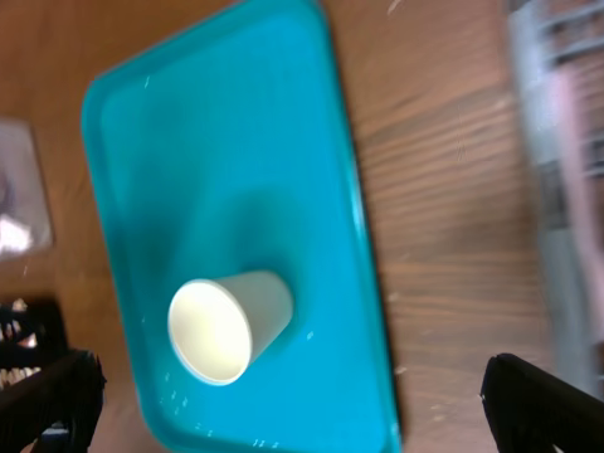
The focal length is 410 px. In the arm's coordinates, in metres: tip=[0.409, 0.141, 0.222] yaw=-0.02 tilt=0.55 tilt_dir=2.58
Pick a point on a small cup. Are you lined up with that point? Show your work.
Small cup: pixel (229, 316)
Where the gripper would land: (442, 229)
Error right in the image ≈ -0.129 m
Error up in the image ≈ -0.062 m
Image right, in the arm's axes = (cos(yaw), sin(yaw)) = (cos(-0.02), sin(-0.02)) = (1.000, -0.020)
Image up, in the arm's axes = (-sin(yaw), cos(yaw)) = (0.020, 1.000)
Move = error right × image right + error up × image up = -0.129 × (1.000, -0.020) + (-0.062) × (0.020, 1.000) = (-0.130, -0.059) m
Target = tip + move = (0.409, 0.141) + (-0.130, -0.059) = (0.279, 0.082) m
Length of the move = √((-0.130)² + (-0.059)²) = 0.143 m
Lined up (within 0.02 m)? 0.143 ≥ 0.02, so no
